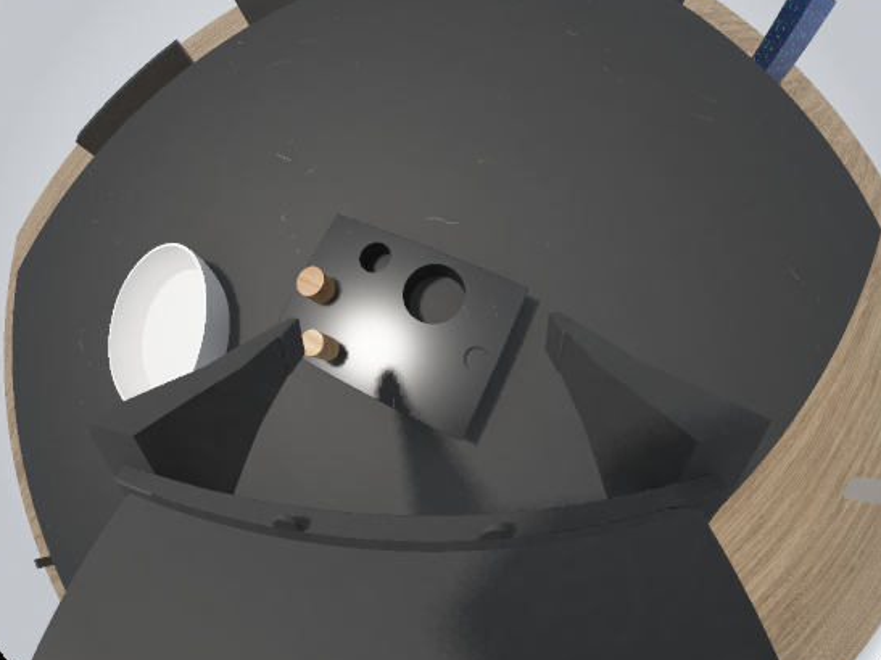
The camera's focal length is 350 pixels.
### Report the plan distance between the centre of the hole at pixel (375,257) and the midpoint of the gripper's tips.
8 cm

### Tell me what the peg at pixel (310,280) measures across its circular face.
2 cm

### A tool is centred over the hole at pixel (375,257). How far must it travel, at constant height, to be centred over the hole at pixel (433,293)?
5 cm

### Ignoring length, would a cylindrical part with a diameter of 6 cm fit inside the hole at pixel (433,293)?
Nope

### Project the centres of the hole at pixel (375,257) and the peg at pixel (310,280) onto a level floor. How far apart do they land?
4 cm

